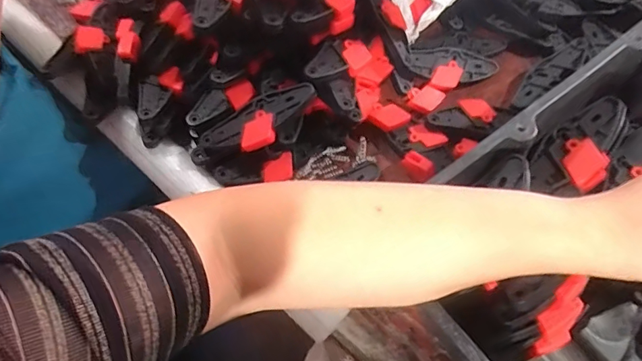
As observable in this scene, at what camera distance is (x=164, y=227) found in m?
0.245

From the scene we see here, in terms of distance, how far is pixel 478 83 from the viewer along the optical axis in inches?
20.92

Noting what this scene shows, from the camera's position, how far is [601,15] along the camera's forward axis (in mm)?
554

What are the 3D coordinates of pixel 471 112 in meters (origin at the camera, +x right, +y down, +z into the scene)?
(0.168, -0.076, 0.495)

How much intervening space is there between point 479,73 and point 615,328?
0.303m

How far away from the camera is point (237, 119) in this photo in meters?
0.455

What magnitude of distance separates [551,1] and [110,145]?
0.560 metres

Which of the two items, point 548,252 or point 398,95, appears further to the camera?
point 398,95

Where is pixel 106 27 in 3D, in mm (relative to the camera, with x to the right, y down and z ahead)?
(-257, -183, 529)

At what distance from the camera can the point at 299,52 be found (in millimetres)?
471

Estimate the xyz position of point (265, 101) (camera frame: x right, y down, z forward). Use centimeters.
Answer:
(-5.7, -8.1, 44.9)

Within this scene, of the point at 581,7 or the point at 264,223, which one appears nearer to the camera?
the point at 264,223

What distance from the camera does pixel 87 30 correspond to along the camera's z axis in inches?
19.94

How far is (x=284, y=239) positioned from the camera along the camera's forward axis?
25.1 cm

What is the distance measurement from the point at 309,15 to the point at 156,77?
0.180 metres

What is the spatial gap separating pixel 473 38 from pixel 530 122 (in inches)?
10.35

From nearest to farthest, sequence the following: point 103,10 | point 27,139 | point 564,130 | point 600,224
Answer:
1. point 600,224
2. point 564,130
3. point 27,139
4. point 103,10

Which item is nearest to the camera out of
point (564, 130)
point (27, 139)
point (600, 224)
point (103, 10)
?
point (600, 224)

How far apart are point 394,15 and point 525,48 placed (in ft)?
0.589

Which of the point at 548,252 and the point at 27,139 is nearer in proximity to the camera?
the point at 548,252

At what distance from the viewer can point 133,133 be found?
1.613 ft

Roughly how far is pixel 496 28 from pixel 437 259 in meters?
0.418

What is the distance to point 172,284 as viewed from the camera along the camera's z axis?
0.234 meters
